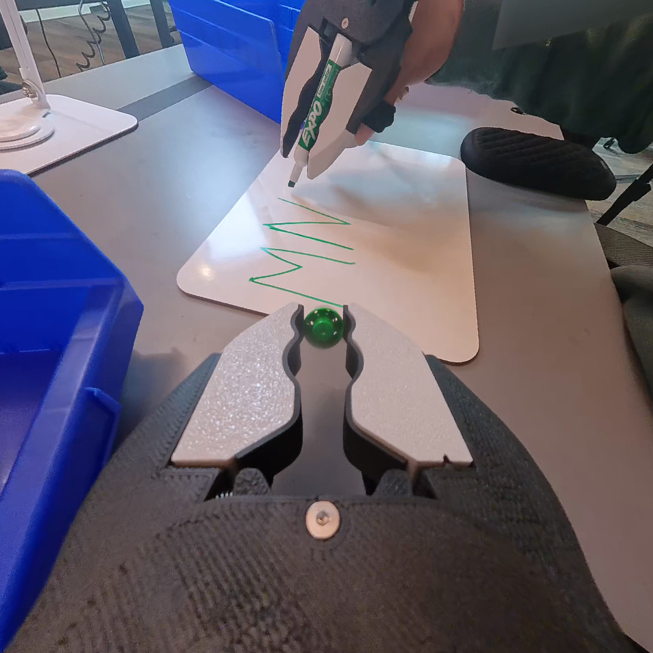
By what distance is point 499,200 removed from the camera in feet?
1.071

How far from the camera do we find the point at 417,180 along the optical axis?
335mm

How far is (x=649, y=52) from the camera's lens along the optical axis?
22.4 cm

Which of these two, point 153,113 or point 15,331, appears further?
point 153,113

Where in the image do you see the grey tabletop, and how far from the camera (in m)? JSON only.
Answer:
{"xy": [535, 390], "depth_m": 0.188}

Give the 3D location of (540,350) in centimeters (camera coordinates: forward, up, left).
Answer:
(20.7, -1.7, -15.7)

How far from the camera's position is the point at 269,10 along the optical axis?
51.4 centimetres

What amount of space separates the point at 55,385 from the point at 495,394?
22.9cm

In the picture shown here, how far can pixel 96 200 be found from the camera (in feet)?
0.865

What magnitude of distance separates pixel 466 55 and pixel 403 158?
12.7cm

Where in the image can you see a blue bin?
(52, 353)

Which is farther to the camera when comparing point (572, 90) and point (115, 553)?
point (572, 90)

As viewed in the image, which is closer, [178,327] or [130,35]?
[178,327]

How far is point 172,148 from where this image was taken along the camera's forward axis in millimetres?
332

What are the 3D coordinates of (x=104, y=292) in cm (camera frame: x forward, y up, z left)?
(14.2, 1.8, 11.1)

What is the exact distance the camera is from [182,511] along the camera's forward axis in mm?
54

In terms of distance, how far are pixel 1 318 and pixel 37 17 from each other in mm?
4937

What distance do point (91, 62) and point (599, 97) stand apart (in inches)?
141.17

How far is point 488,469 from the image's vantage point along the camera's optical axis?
62 millimetres
